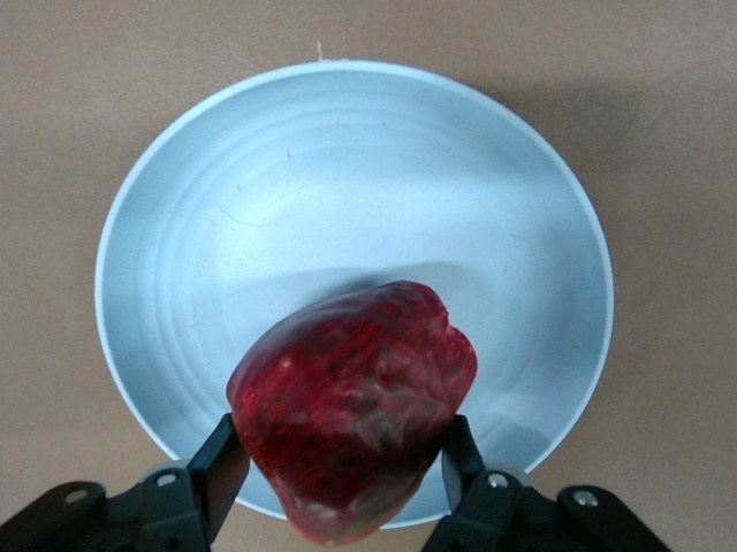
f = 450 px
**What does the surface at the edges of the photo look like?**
Plain and brownish tan

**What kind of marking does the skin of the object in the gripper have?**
Mottled, with darker patches and streaks

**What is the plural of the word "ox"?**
Oxen

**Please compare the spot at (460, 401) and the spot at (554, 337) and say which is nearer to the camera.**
spot at (460, 401)

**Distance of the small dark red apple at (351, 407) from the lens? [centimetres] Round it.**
13

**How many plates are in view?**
One

